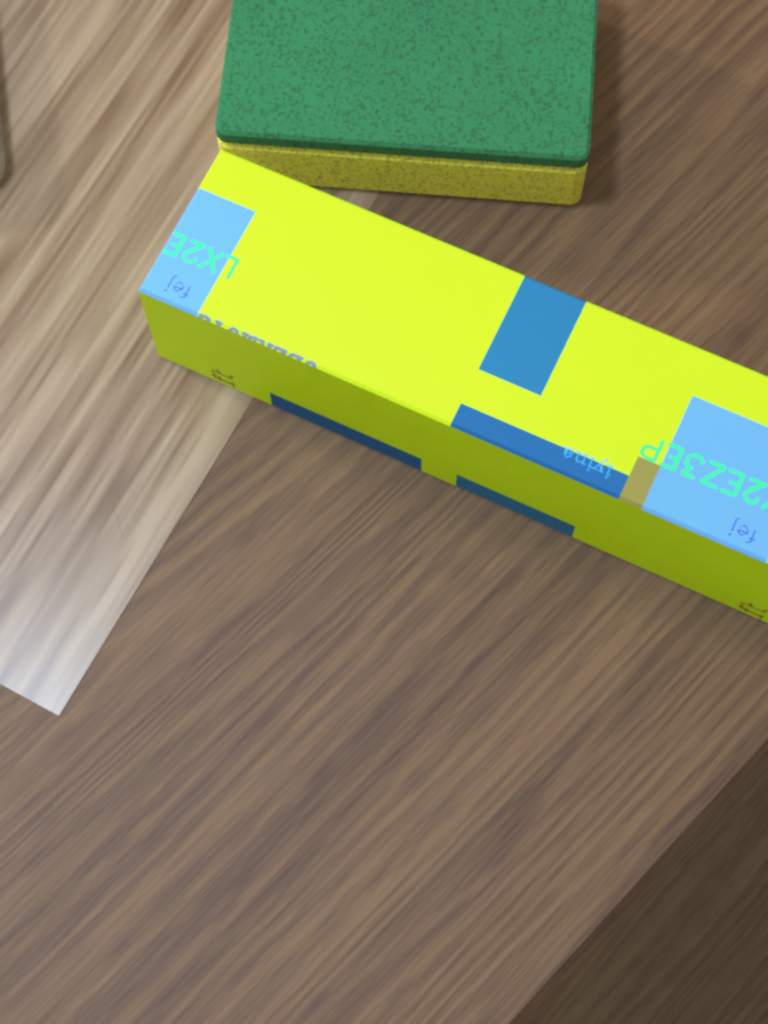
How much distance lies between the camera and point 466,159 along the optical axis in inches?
18.95

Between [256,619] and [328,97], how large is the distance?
153 millimetres

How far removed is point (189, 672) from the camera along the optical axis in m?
0.454

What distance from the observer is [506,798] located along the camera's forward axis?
441 mm

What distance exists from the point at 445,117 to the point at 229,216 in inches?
2.89

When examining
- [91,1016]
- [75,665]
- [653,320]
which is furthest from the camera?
[653,320]

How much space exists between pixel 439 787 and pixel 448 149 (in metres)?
0.180

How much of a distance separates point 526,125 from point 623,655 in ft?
0.505

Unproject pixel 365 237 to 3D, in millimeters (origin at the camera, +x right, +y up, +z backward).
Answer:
(-5, 74, -452)

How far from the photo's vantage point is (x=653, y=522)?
0.429 metres

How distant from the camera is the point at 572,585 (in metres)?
0.461

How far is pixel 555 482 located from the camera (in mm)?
435

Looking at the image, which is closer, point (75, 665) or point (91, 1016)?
point (91, 1016)

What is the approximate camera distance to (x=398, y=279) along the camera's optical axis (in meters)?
0.447

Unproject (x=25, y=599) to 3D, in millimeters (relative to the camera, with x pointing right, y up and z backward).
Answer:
(-99, -24, -461)

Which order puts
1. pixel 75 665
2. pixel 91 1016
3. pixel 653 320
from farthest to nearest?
1. pixel 653 320
2. pixel 75 665
3. pixel 91 1016

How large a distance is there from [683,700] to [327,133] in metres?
0.189

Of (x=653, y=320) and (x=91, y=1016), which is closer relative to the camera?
(x=91, y=1016)

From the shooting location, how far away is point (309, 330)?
1.451 feet

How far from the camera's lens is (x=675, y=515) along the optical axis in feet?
1.390

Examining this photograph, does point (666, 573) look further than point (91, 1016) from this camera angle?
Yes

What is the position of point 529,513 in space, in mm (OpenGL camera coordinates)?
(40, 0, -464)

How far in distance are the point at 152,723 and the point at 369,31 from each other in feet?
0.691
